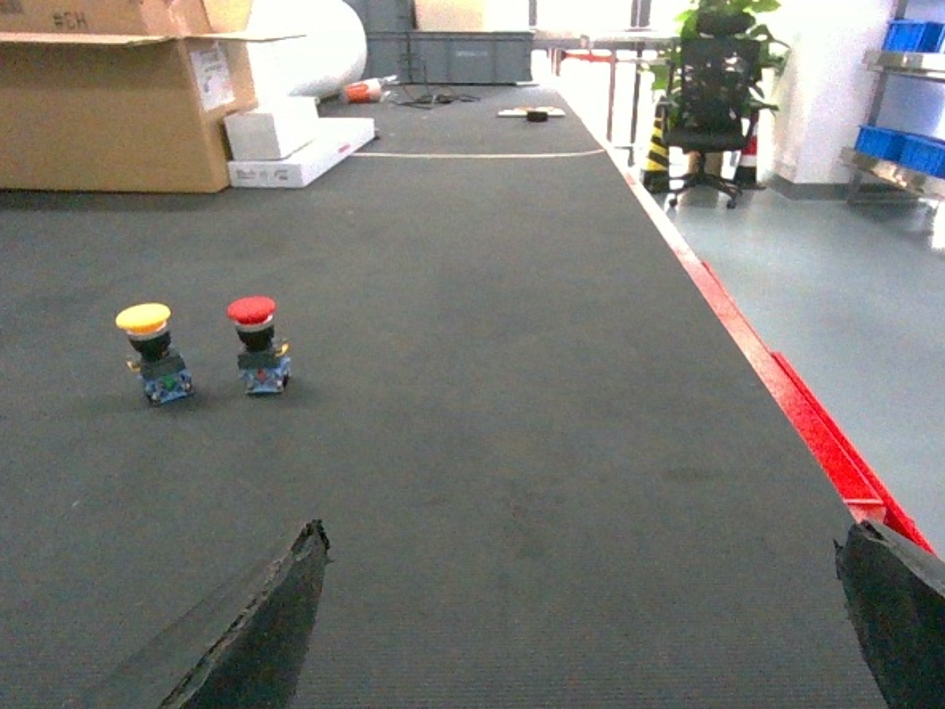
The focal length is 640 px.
Align with the dark conveyor belt at pixel x=582, y=521: left or right?
I'm going with right.

What is the forward (approach-axis) distance from the jaw tips to the dark conveyor belt at pixel x=582, y=521?
Around 0.248 m to go.

